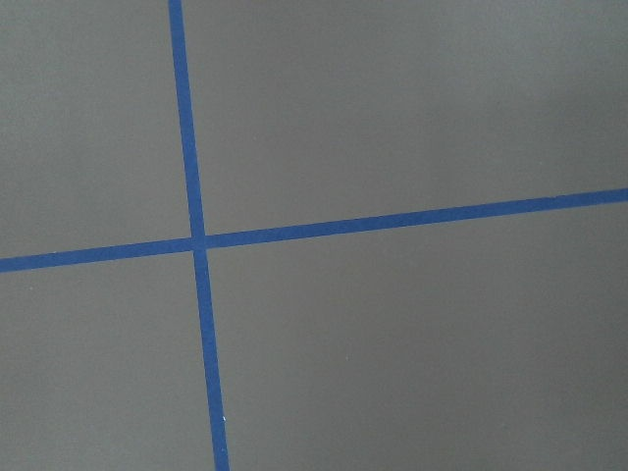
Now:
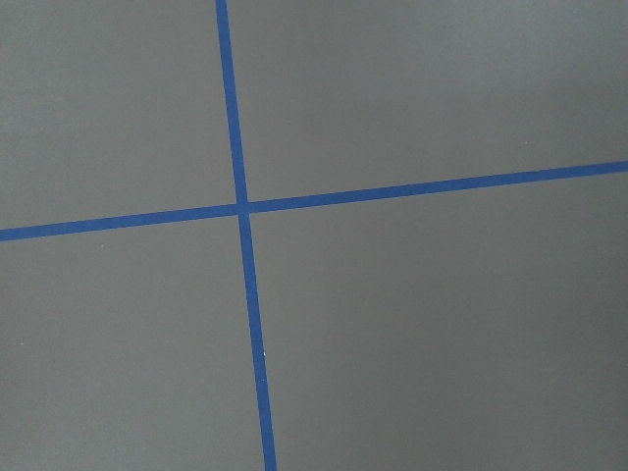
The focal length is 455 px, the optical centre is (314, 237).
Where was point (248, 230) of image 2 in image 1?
[205, 268]
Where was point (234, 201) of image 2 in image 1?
[188, 235]
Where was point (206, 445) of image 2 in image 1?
out of view
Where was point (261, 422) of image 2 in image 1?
out of view
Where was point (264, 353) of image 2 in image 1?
[223, 416]
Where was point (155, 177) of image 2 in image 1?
[95, 206]
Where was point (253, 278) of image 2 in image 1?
[211, 326]
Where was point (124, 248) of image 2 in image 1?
[58, 291]
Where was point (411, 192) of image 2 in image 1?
[400, 223]
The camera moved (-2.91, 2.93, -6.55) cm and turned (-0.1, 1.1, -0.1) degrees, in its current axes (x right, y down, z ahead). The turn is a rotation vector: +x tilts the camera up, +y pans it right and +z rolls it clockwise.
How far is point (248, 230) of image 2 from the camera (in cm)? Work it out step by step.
Match in image 1: (205, 268)
Lens distortion: small
With the camera's turn undone = (205, 268) rotated by (0.1, -1.1, 0.1) degrees = (196, 267)
Shift in x = 196 - 248 = -52 px
Pixels from centre = 196 - 314 = -118 px
Depth = (focal length × move right - pixels from centre × move ahead) / shift = (455 × (-2.91) - (-118) × (-6.55)) / (-52) = (-1324.05 - 772.9) / (-52) = -2096.95 / (-52) = 40.3 cm
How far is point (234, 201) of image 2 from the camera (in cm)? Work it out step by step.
Match in image 1: (188, 235)
Lens distortion: small
With the camera's turn undone = (188, 235) rotated by (0.1, -1.1, 0.1) degrees = (179, 234)
Shift in x = 179 - 234 = -55 px
Pixels from centre = 179 - 314 = -135 px
Depth = (focal length × move right - pixels from centre × move ahead) / shift = (455 × (-2.91) - (-135) × (-6.55)) / (-55) = (-1324.05 - 884.25) / (-55) = -2208.3 / (-55) = 40.2 cm
